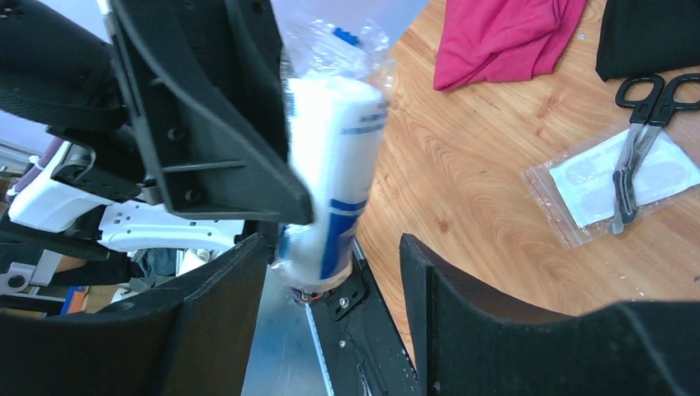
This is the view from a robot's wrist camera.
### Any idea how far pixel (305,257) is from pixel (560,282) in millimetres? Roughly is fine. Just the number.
265

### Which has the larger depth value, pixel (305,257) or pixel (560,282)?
pixel (560,282)

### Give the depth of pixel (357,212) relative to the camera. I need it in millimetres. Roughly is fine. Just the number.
135

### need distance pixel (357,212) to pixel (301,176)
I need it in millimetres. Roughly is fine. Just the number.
25

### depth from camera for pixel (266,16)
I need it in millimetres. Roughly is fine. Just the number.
183

